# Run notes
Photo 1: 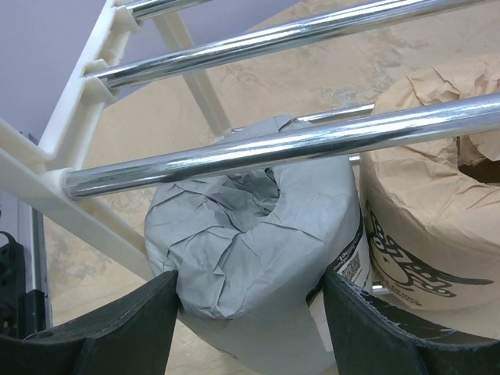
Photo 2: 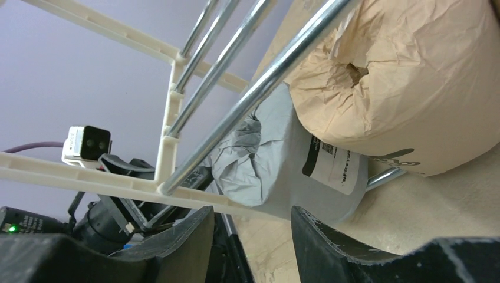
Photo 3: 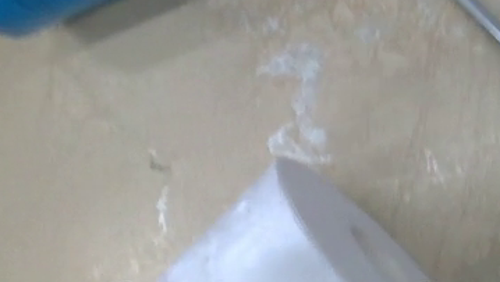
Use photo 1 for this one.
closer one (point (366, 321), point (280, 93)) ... point (366, 321)
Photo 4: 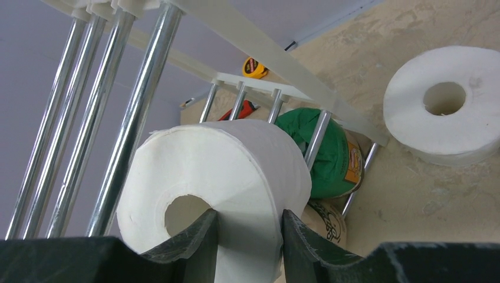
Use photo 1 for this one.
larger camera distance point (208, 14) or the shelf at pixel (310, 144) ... point (208, 14)
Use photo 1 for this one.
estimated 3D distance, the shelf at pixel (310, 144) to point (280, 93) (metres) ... 0.32
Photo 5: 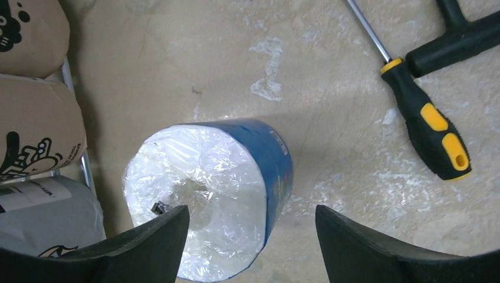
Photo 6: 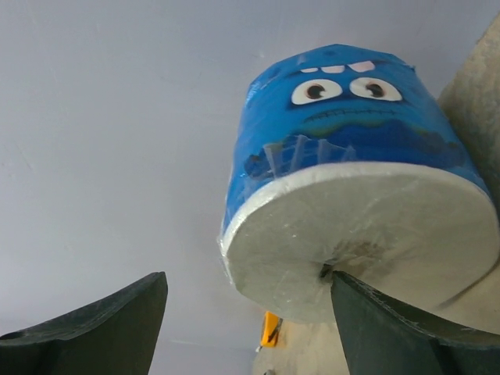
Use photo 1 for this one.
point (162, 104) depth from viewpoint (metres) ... 0.45
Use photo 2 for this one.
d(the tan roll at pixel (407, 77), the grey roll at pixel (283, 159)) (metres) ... 0.09
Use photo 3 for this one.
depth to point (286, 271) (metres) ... 0.18
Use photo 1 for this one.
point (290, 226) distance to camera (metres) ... 0.13
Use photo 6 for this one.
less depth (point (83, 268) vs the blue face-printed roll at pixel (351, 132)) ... blue face-printed roll at pixel (351, 132)
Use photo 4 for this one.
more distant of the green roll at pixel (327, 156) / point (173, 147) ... green roll at pixel (327, 156)
